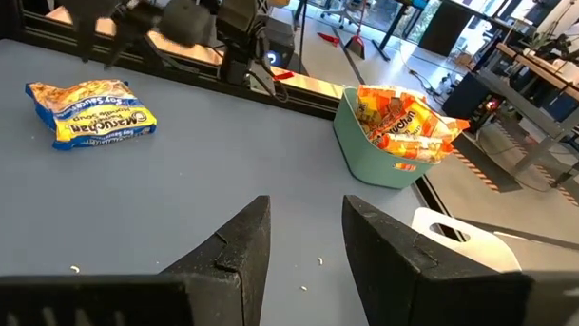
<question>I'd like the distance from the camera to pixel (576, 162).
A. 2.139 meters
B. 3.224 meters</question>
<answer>B</answer>
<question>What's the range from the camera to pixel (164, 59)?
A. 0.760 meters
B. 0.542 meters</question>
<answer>B</answer>
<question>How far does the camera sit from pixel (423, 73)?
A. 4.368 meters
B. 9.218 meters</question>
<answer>A</answer>
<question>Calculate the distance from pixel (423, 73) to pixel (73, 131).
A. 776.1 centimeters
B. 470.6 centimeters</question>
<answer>B</answer>
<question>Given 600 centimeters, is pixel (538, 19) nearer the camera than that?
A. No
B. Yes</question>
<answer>B</answer>
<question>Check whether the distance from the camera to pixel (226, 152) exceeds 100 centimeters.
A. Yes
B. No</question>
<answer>B</answer>
